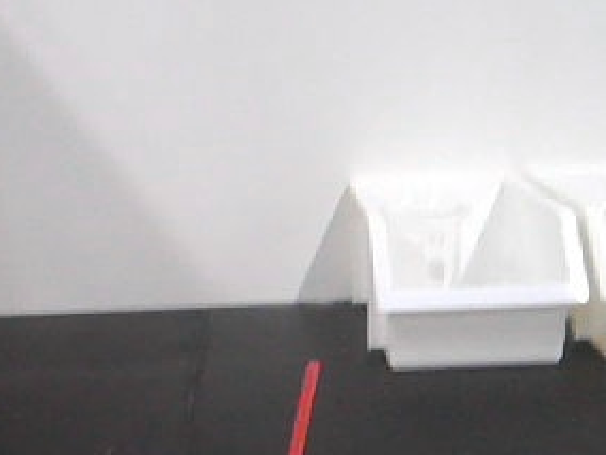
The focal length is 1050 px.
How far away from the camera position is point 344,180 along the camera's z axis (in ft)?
3.258

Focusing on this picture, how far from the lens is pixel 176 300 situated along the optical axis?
100.4 centimetres

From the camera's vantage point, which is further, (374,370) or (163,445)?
(374,370)

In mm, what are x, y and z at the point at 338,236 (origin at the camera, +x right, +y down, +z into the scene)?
(33, 9, 1003)

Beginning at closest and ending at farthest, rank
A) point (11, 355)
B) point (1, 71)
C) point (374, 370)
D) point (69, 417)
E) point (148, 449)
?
point (148, 449) → point (69, 417) → point (374, 370) → point (11, 355) → point (1, 71)

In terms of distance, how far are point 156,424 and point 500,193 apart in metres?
0.420

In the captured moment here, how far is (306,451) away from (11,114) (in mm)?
474

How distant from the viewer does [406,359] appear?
0.806 metres

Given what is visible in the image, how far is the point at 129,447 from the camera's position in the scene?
2.215 feet

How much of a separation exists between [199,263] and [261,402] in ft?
0.917

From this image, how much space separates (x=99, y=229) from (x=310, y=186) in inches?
8.02

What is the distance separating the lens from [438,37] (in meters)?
0.971

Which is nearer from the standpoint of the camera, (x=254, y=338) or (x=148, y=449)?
(x=148, y=449)

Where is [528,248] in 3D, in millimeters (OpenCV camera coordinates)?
(181, 18, 867)

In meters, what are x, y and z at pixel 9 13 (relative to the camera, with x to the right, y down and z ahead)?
(-0.264, -0.192, 0.944)

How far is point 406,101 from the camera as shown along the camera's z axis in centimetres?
98.1

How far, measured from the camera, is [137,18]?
952 millimetres

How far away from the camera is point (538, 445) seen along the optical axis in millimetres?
663

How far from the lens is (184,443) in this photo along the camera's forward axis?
67.8cm

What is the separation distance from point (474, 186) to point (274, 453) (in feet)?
1.370

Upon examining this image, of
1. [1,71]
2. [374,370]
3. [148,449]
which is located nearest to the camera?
[148,449]

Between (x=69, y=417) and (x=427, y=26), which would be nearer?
(x=69, y=417)

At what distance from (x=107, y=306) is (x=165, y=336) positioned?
115 millimetres
